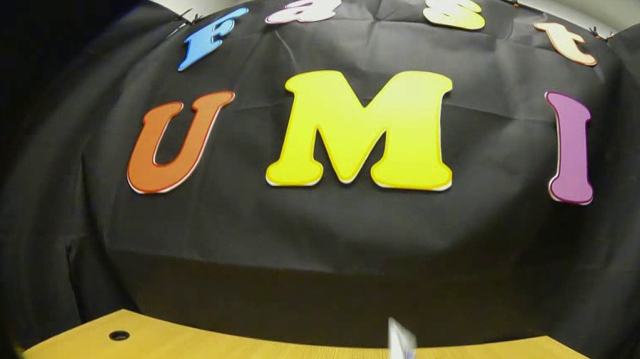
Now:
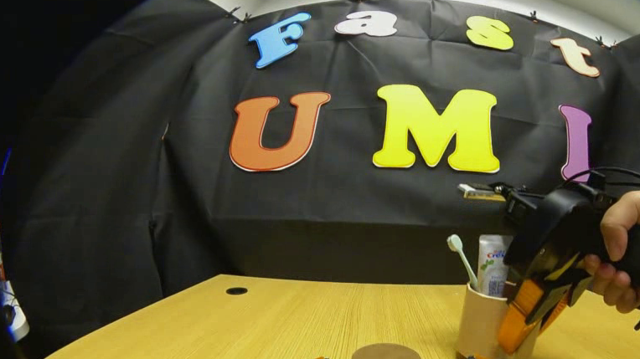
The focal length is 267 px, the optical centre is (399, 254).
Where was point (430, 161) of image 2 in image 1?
[345, 175]
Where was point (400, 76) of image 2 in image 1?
[321, 62]
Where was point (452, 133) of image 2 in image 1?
[381, 132]
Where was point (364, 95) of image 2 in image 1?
[273, 90]
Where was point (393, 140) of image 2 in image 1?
[294, 145]
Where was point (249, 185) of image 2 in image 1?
[137, 210]
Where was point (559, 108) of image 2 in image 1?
[545, 96]
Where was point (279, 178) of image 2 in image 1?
[164, 202]
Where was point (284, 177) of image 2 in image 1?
[169, 201]
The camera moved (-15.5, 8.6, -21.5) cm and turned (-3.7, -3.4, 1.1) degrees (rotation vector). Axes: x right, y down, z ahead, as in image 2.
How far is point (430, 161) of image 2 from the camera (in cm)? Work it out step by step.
In image 1: (345, 175)
Lens distortion: too large to triangulate
Estimated depth ≈ 65.0 cm
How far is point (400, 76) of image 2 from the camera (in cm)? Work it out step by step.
In image 1: (321, 62)
Lens distortion: too large to triangulate
Estimated depth ≈ 61.6 cm
